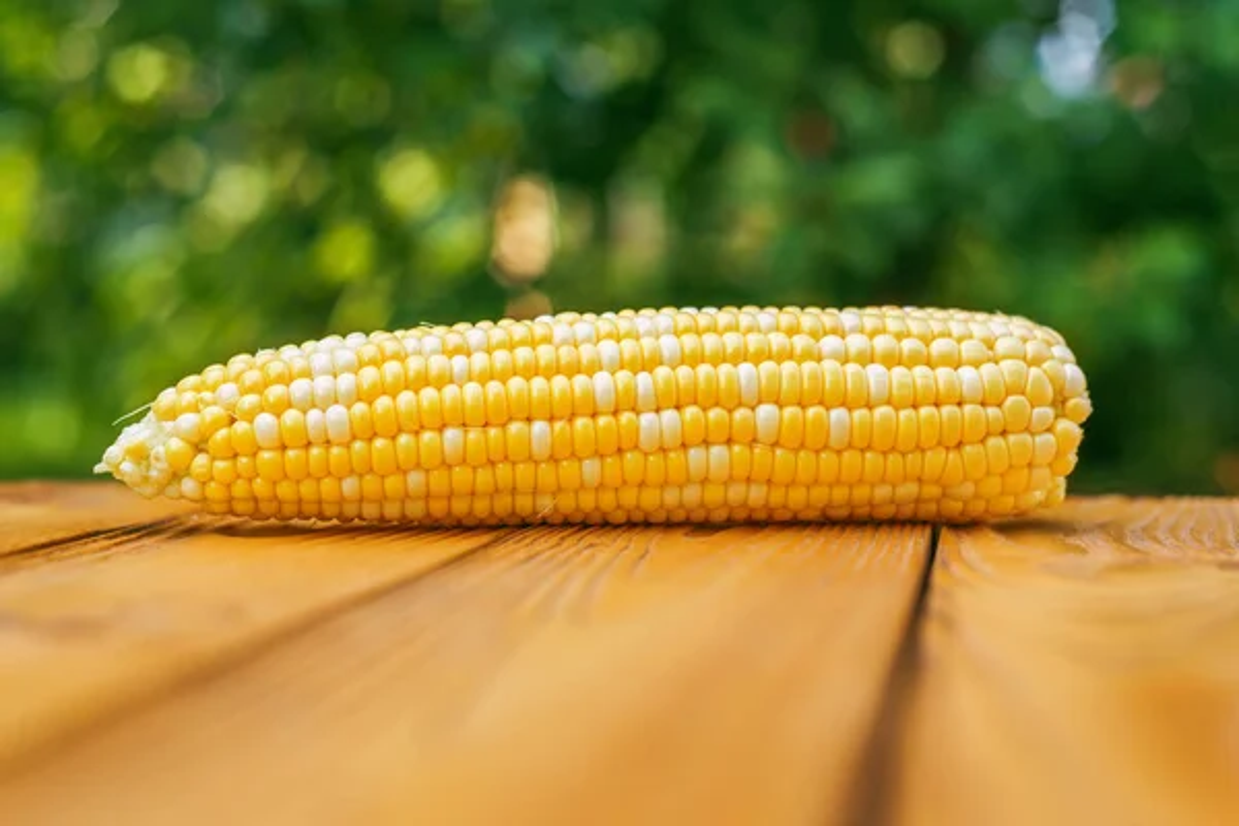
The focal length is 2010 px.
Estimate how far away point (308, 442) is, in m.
0.384
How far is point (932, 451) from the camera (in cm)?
38.9
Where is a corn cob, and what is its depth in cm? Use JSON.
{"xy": [624, 424], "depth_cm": 38.4}
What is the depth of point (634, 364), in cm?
38.8
